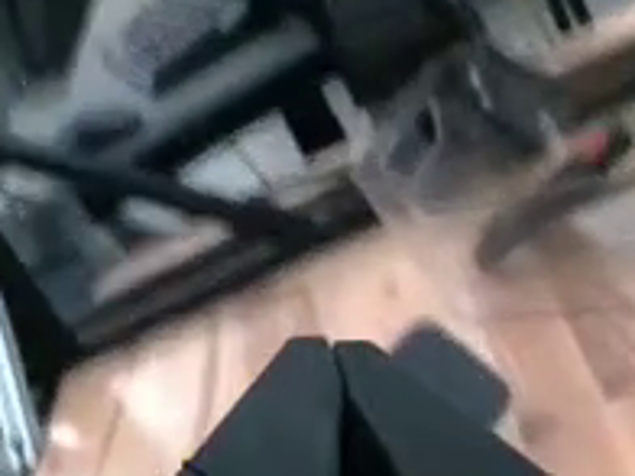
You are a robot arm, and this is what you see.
Measured from the camera, point (293, 299) is thirty inches away.
Comparing point (254, 416) and point (565, 121), the more distant object is point (565, 121).
For point (299, 40) versus point (549, 335), the deeper object is point (299, 40).
Point (581, 195) is at a depth of twenty-three inches.
